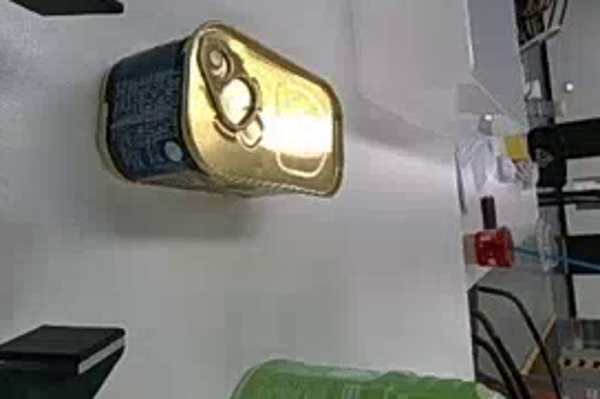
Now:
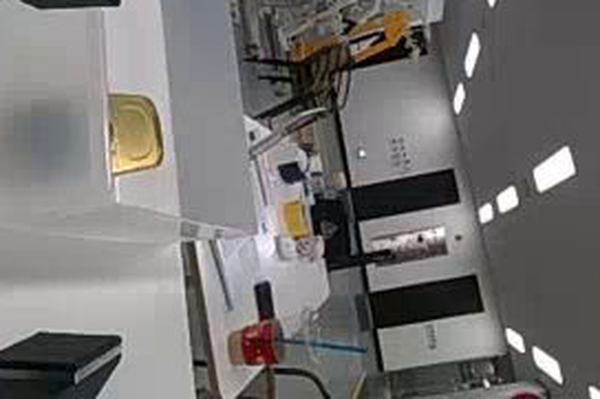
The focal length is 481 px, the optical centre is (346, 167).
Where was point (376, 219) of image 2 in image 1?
[581, 158]
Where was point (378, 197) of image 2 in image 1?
[586, 134]
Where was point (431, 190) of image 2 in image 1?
out of view
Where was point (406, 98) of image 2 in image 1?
out of view
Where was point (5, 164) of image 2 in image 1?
[383, 49]
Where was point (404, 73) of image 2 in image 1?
out of view
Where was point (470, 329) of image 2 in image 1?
out of view
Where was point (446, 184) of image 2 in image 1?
out of view
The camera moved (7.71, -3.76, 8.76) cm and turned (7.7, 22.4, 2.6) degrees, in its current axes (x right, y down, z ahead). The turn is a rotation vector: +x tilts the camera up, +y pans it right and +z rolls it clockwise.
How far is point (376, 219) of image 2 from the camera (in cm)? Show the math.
Same point in image 1: (581, 158)
Lens distortion: small
Corrected for the turn = (581, 158) rotated by (-7.7, -22.4, -2.6) degrees = (378, 216)
Shift in y = 216 − 219 = -3 px, too small to triangulate
Depth by eye ≈ 776.6 cm
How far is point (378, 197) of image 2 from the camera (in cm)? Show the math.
Same point in image 1: (586, 134)
Lens distortion: small
Corrected for the turn = (586, 134) rotated by (-7.7, -22.4, -2.6) degrees = (380, 194)
Shift in y = 194 − 197 = -3 px, too small to triangulate
Depth by eye ≈ 781.9 cm
